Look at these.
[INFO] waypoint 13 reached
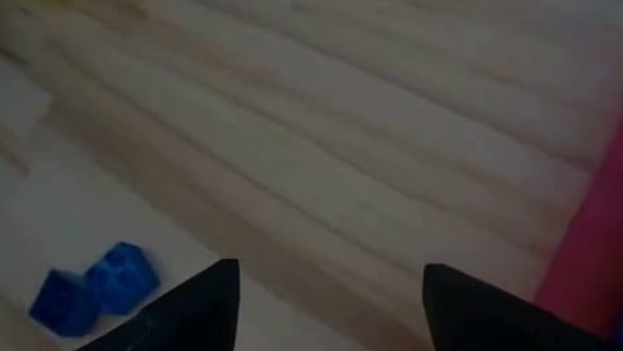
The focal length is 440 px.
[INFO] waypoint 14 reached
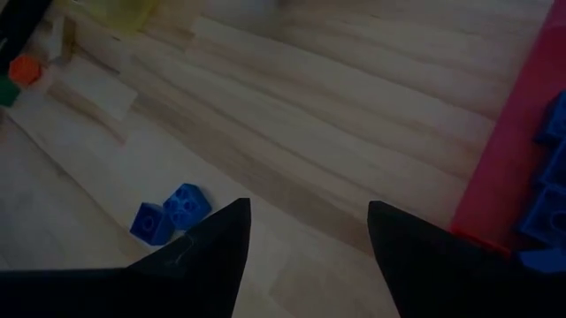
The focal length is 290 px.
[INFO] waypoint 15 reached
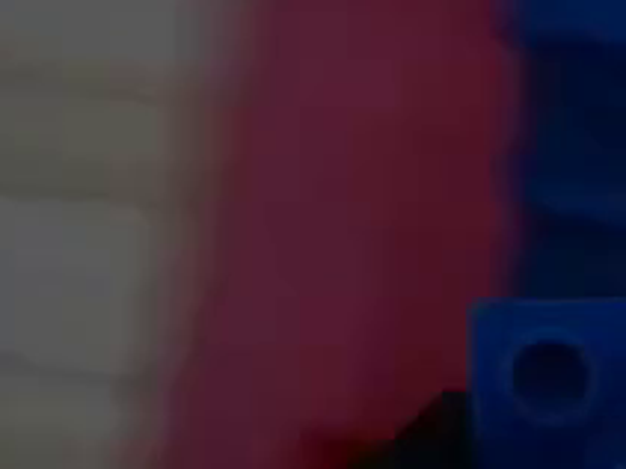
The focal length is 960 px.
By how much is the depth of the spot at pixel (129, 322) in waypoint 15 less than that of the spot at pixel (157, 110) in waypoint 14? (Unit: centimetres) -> 11.2 cm.
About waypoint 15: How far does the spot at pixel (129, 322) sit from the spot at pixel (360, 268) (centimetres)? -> 5.3 cm.
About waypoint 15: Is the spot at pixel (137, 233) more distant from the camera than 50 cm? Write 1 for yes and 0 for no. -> 0
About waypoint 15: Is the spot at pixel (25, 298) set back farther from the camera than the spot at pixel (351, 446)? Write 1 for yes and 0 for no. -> 1
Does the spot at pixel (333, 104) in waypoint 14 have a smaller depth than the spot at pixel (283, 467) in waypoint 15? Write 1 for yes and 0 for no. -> 0
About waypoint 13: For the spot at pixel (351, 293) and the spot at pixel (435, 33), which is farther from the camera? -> The spot at pixel (435, 33).
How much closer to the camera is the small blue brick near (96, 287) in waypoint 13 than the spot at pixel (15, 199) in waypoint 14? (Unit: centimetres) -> 13.7 cm.
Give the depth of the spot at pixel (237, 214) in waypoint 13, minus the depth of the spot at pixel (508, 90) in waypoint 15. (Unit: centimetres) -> 6.8 cm.
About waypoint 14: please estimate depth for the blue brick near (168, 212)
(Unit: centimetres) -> 27.0 cm.
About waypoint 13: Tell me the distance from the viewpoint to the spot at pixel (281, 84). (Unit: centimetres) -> 29.3 cm.
